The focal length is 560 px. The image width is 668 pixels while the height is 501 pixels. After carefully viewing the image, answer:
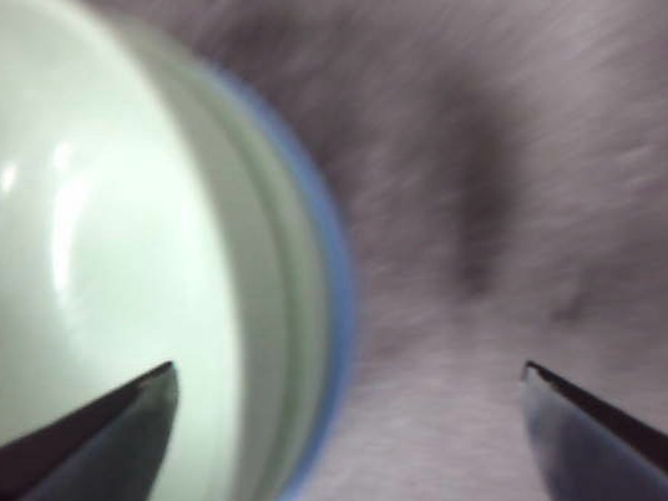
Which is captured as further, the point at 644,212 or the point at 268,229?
the point at 644,212

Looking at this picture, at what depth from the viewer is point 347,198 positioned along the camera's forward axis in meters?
0.182

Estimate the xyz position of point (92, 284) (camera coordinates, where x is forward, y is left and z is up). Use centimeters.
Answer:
(18.9, 8.0, -1.1)

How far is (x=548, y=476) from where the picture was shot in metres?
0.116

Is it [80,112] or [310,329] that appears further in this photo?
[80,112]

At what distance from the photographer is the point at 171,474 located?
0.169 metres

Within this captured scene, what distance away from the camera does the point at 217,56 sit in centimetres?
20.0

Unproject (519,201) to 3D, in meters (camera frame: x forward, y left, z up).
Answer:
(0.163, -0.054, 0.014)

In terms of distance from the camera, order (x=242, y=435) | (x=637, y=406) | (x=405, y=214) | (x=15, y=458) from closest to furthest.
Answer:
(x=15, y=458) → (x=242, y=435) → (x=637, y=406) → (x=405, y=214)

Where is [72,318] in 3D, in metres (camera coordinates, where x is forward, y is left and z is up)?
(0.189, 0.086, -0.023)

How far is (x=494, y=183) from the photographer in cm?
16.5

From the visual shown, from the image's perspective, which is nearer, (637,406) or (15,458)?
(15,458)

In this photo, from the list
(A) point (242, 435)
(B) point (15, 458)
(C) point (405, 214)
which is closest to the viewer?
(B) point (15, 458)

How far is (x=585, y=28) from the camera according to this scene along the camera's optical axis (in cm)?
15.9

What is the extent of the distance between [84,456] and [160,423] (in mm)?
26

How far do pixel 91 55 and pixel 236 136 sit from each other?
5.4 centimetres

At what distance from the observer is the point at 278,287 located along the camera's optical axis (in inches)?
4.91

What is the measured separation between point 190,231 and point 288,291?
0.064 metres

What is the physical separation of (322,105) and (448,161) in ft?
0.152

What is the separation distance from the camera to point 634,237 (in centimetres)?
15.1

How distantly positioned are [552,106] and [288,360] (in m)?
0.104

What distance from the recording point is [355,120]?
182mm

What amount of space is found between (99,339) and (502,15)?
162mm
